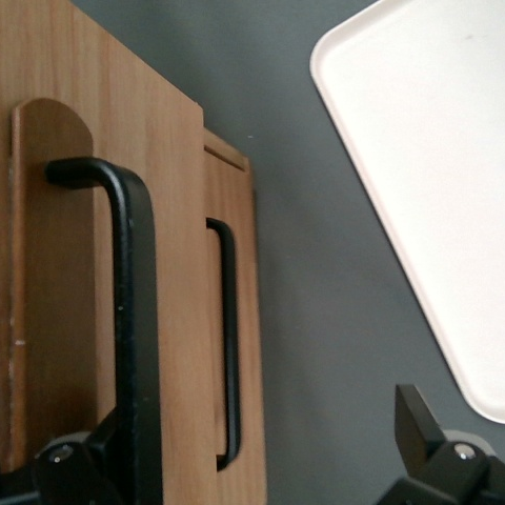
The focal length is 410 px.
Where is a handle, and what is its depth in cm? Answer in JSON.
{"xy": [227, 251], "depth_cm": 28.6}
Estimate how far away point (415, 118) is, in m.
0.37
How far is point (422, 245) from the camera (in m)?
0.36
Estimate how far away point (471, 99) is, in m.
0.36
